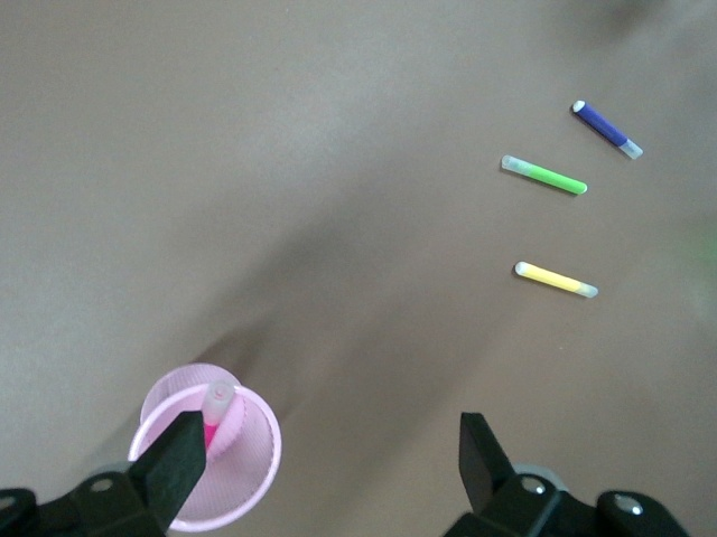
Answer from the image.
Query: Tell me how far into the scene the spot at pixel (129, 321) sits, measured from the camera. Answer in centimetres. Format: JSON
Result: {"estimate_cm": 33.5}
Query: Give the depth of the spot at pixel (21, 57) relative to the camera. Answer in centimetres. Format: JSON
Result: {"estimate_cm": 31.2}
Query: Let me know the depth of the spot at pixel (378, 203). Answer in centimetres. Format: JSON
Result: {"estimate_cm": 43.1}
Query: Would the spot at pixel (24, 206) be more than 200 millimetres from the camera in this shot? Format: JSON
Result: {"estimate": true}
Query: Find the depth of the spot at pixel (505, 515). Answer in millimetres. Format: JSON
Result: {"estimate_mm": 93}
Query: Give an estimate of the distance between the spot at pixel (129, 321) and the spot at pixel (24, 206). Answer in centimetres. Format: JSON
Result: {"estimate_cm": 10.9}
